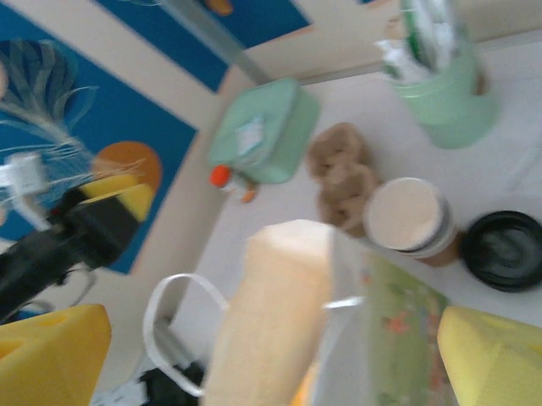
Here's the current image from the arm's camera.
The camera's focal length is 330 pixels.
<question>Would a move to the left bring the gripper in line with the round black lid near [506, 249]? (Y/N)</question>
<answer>N</answer>
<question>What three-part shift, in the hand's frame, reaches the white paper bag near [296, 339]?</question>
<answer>right 22 mm, down 175 mm, forward 145 mm</answer>
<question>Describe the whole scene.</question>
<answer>A white tabletop holds an open paper bag, a paper cup, a round black lid, a brown molded holder, a green box and a green container filled with thin wrapped items. Yellow gripper fingers show at the lower edges, and another dark arm with a yellow tip is on the left. Blue panels are on the pale wall behind.</answer>
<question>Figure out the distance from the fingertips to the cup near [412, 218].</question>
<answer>around 322 mm</answer>
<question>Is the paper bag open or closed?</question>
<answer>Open</answer>
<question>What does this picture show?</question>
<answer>It shows a robot gripper's view of a white table with a paper bag, cups, a black lid and a few other items on it.</answer>
